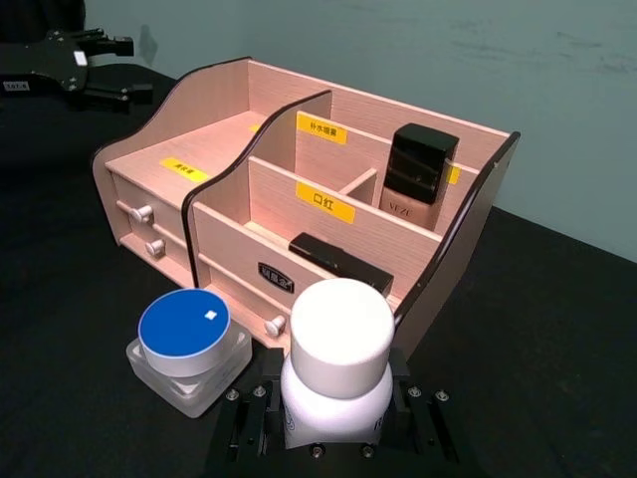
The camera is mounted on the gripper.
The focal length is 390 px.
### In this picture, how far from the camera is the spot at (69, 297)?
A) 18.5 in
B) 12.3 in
B

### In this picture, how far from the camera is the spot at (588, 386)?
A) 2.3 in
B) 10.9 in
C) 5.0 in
B

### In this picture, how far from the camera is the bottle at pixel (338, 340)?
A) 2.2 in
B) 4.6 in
B

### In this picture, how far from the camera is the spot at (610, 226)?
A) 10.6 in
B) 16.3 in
B

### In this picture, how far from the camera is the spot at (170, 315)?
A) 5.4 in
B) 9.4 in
B

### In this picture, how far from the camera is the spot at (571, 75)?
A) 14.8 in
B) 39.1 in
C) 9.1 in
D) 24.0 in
A

